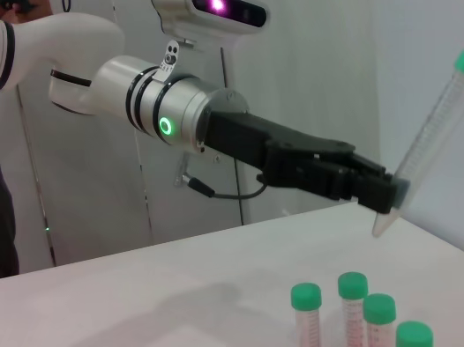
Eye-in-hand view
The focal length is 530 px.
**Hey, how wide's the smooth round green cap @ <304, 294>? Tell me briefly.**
I'd estimate 0.8 inches.

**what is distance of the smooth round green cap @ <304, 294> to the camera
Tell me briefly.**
The depth is 14.4 inches.

